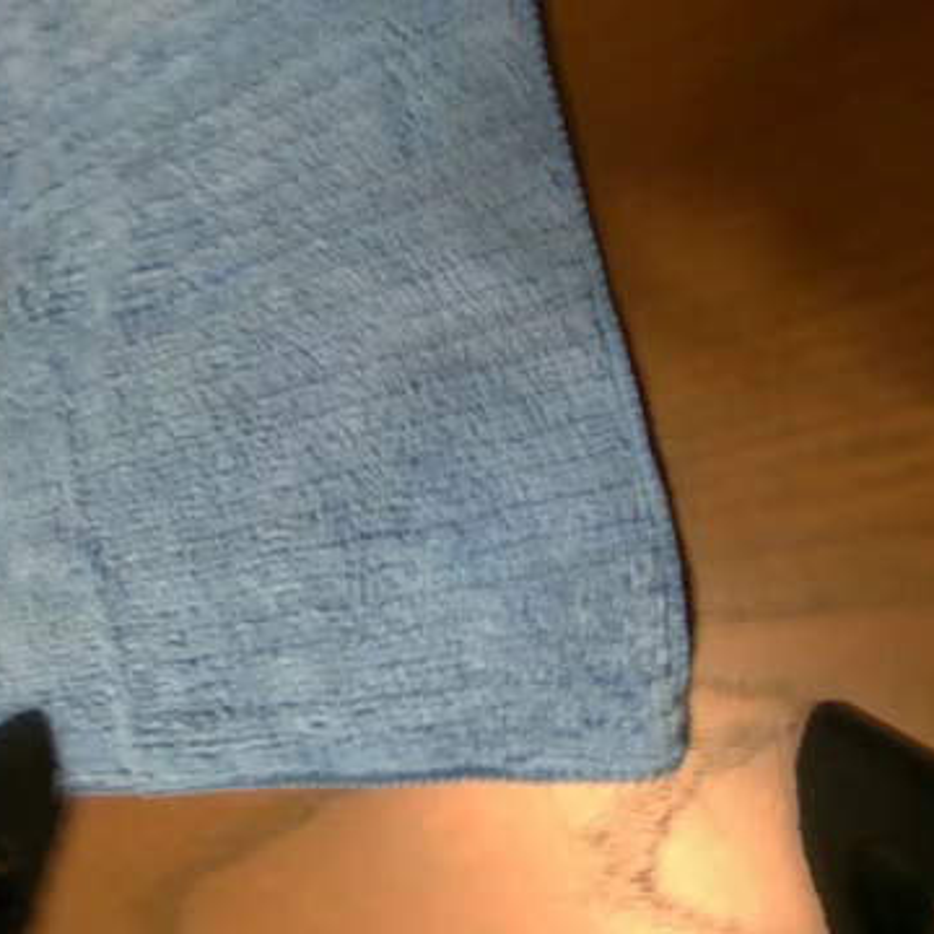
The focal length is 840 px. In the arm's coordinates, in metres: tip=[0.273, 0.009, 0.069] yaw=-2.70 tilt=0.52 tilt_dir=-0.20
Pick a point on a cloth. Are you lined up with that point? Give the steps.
Cloth: pixel (149, 268)
Going straight down, the gripper lands at: (584, 596)
Gap right in the picture ≈ -0.107 m
Gap up in the picture ≈ 0.067 m
Picture right, in the arm's axes = (cos(yaw), sin(yaw)) = (cos(-2.70), sin(-2.70)) = (-0.904, -0.427)
Picture up, in the arm's axes = (-sin(yaw), cos(yaw)) = (0.427, -0.904)
Move = gap right * picture right + gap up * picture up = -0.107 * (-0.904, -0.427) + 0.067 * (0.427, -0.904) = (0.125, -0.015) m
Goal = tip + move = (0.273, 0.009) + (0.125, -0.015) = (0.398, -0.006) m
Distance to move = sqrt(0.125^2 + (-0.015)^2) = 0.126 m
Lined up (within 0.02 m)? 0.126 >= 0.02, so no
